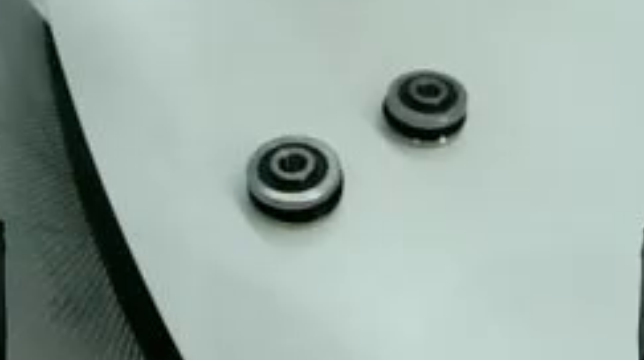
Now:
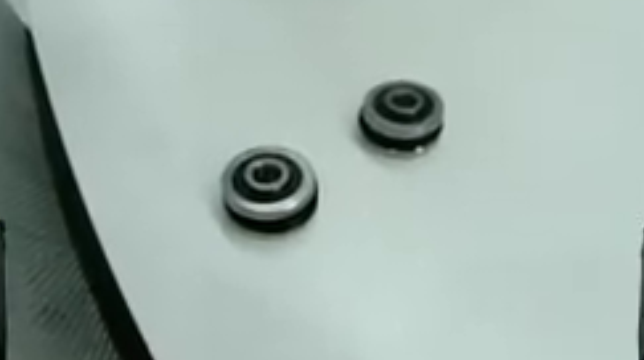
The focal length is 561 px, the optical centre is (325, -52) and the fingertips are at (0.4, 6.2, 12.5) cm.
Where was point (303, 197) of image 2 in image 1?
[328, 187]
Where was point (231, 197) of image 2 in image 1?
[257, 186]
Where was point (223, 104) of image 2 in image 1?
[241, 97]
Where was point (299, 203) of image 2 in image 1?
[324, 194]
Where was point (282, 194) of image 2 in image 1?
[307, 184]
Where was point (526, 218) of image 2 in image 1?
[546, 209]
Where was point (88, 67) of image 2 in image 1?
[106, 60]
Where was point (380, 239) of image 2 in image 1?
[402, 233]
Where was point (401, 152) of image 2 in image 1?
[425, 142]
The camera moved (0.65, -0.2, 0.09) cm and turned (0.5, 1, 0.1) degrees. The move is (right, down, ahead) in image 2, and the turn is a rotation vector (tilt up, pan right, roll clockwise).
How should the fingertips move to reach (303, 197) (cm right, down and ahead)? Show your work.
Same point in image 1: (328, 187)
Lens distortion: too large to triangulate
Depth by eye ≈ 22.1 cm
Right of the camera ≈ -0.9 cm
Down from the camera ≈ 10.5 cm
From the fingertips = (right, down, depth) - fingertips = (-0.9, 10.5, 22.1) - (0.4, 6.2, 12.5) = (-1.3, 4.3, 9.6) cm
Would the fingertips close on that exact spot? no
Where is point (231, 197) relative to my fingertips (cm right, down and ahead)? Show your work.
Same point in image 1: (257, 186)
Lens distortion: too large to triangulate
Depth by eye ≈ 22.0 cm
Right of the camera ≈ -4.0 cm
Down from the camera ≈ 10.6 cm
From the fingertips = (right, down, depth) - fingertips = (-4.0, 10.6, 22.0) - (0.4, 6.2, 12.5) = (-4.4, 4.4, 9.5) cm
Would the fingertips close on that exact spot? no
